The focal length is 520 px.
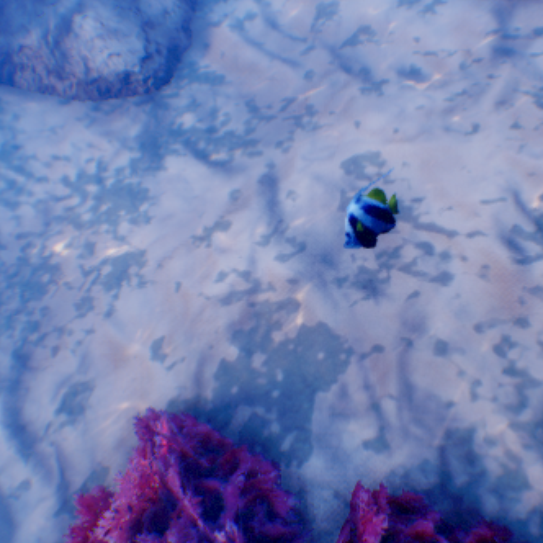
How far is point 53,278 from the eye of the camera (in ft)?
19.2

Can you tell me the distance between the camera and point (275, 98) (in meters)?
6.04

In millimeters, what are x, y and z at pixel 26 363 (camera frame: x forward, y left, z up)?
(5235, 2193, -856)

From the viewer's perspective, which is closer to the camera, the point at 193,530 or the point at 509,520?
the point at 509,520

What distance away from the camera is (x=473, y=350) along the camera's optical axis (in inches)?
128

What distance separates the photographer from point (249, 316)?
4312 millimetres

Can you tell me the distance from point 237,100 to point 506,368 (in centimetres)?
455

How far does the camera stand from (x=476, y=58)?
194 inches

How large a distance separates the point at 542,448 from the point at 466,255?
1460 millimetres

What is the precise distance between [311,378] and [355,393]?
0.37m

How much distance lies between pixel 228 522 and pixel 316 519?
22.0 inches

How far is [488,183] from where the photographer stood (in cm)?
396

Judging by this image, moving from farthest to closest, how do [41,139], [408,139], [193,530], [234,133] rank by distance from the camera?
[41,139]
[234,133]
[408,139]
[193,530]

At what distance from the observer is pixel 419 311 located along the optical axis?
11.8 ft

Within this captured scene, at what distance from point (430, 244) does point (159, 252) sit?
107 inches

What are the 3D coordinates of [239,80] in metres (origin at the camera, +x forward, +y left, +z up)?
(6.53, 0.34, 2.32)

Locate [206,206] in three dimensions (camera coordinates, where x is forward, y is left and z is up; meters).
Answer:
(5.43, 0.60, 0.65)

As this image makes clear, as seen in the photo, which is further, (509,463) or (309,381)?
(309,381)

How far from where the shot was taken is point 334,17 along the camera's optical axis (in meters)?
6.50

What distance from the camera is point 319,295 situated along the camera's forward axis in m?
4.10

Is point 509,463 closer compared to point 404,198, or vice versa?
point 509,463

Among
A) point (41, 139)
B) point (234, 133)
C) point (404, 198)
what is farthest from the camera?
point (41, 139)

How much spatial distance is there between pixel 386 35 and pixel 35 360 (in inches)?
195
